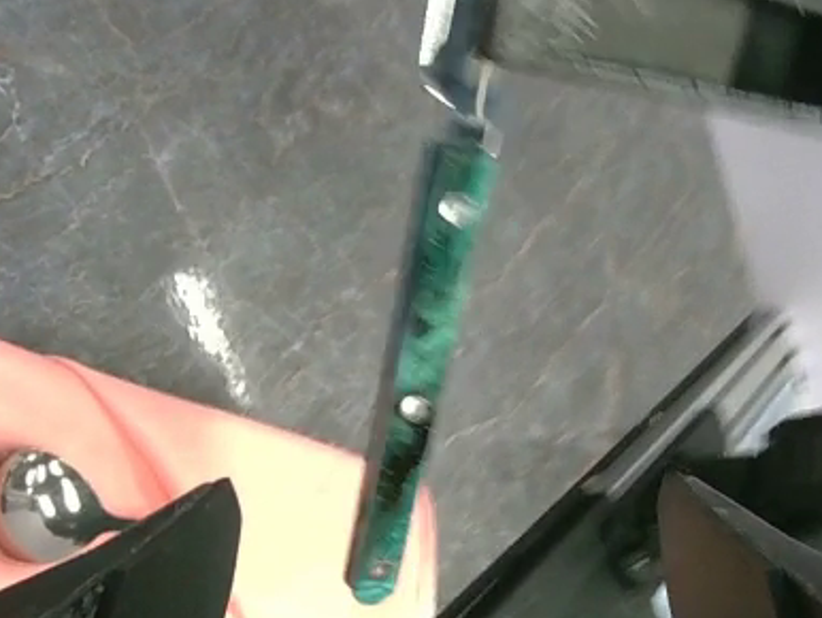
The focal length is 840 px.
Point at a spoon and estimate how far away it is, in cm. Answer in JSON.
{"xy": [35, 510], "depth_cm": 25.8}
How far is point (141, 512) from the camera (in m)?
0.30
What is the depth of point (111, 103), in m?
0.32
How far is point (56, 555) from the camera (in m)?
0.27
